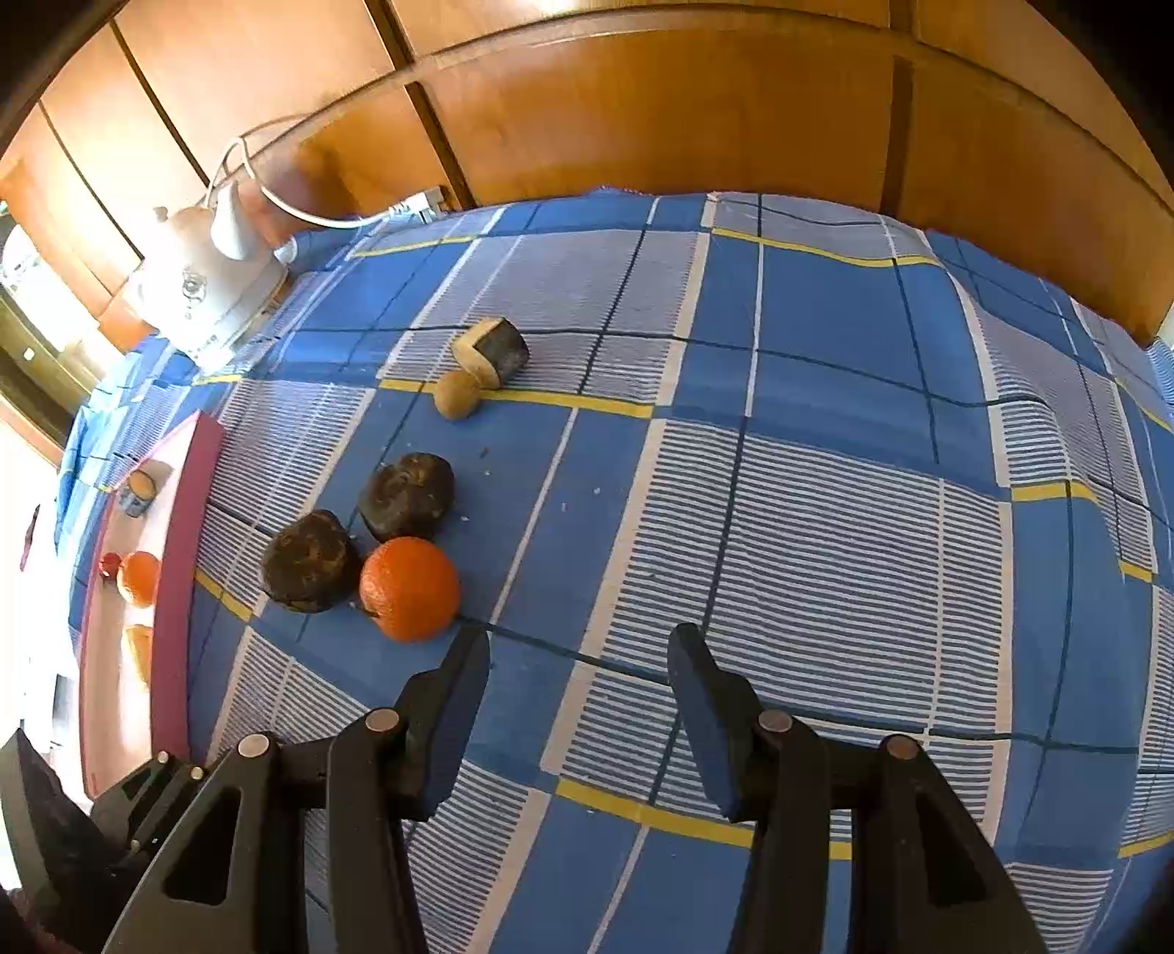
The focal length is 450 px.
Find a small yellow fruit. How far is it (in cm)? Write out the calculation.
Pixel: (458, 392)
Opposite edges: (438, 411), (473, 377)
Apparent size = sqrt((473 - 438)^2 + (411 - 377)^2) = 49 px
True size: about 2.4 cm
Distance from the camera = focal length * true size / apparent size = 450 * 2.4 / 49 = 22.0 cm
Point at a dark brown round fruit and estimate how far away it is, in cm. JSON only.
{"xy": [405, 498], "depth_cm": 17.9}
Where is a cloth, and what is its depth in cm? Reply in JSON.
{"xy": [833, 439], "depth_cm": 17.1}
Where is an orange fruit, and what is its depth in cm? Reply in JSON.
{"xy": [409, 588], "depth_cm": 14.9}
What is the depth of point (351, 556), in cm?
18.4
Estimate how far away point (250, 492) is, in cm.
23.5
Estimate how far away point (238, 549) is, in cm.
21.6
